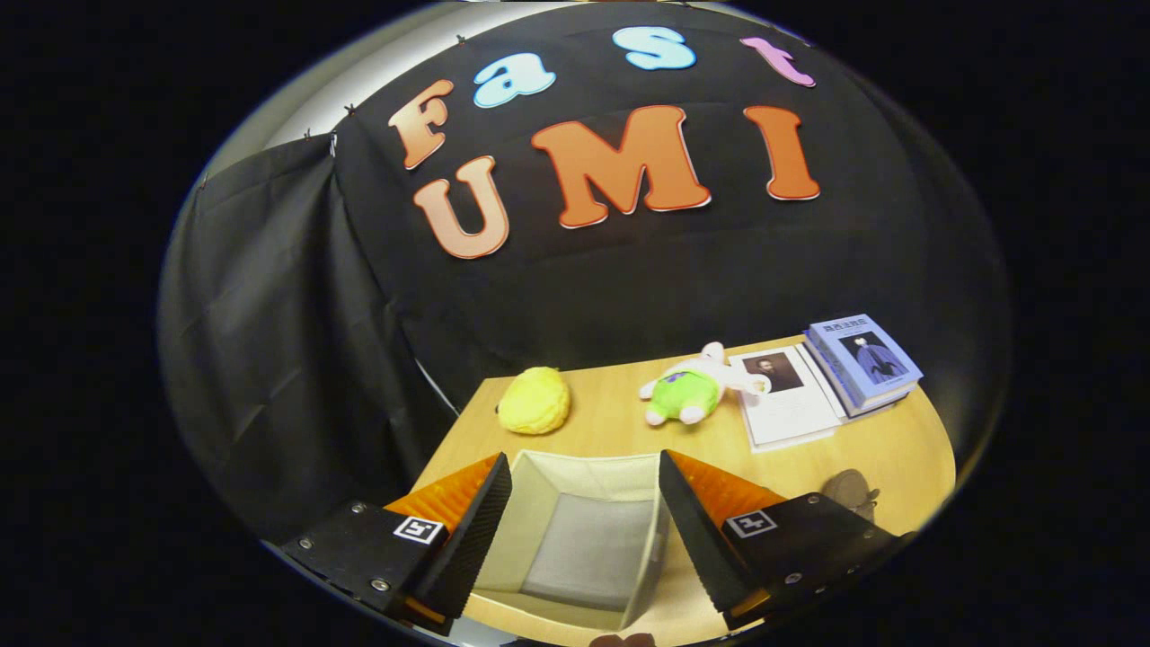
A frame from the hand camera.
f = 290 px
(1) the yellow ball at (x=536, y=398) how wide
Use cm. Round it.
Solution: My estimate is 15 cm.
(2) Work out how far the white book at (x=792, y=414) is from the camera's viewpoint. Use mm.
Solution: I'd say 390 mm.
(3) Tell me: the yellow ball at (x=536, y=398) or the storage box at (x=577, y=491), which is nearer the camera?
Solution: The closer one is the storage box.
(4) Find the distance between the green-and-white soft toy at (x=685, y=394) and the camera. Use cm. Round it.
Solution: Maybe 45 cm.
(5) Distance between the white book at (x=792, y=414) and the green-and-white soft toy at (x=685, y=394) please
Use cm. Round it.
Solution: My estimate is 20 cm.
